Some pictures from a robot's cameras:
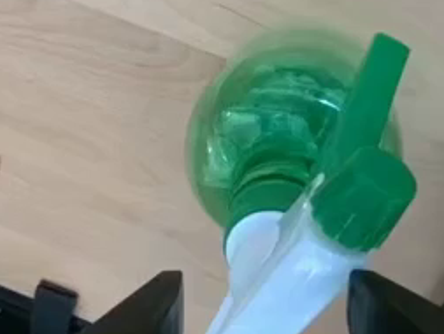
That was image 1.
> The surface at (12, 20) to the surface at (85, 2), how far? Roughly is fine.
That's roughly 40 mm.
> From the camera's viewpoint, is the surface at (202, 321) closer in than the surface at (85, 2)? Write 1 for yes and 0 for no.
0
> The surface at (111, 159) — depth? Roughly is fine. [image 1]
About 304 mm from the camera.
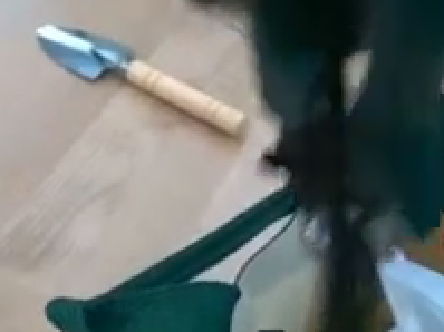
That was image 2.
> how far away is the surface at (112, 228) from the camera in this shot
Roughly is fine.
I'd say 436 mm.
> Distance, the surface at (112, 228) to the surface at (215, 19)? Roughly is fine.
I'd say 248 mm.
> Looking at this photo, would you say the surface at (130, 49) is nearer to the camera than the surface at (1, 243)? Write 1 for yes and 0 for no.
0
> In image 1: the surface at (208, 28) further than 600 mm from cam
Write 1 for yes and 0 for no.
0
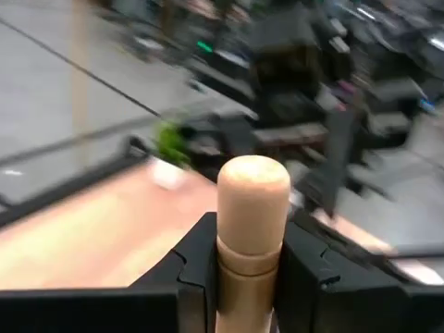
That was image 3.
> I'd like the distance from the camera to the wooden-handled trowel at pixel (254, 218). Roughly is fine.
Approximately 72 mm.
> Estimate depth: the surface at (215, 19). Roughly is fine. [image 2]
I'd say 619 mm.
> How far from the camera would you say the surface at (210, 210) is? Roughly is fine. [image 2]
458 mm or so.
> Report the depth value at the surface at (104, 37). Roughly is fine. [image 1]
The surface at (104, 37) sits about 273 mm away.
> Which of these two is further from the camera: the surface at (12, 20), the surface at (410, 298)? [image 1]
My answer is the surface at (12, 20).
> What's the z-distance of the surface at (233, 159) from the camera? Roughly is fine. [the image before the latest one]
It's about 496 mm away.
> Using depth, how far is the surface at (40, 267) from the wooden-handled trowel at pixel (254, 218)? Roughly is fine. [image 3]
The distance is about 430 mm.
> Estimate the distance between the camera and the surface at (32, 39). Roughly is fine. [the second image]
Depth: 558 mm.
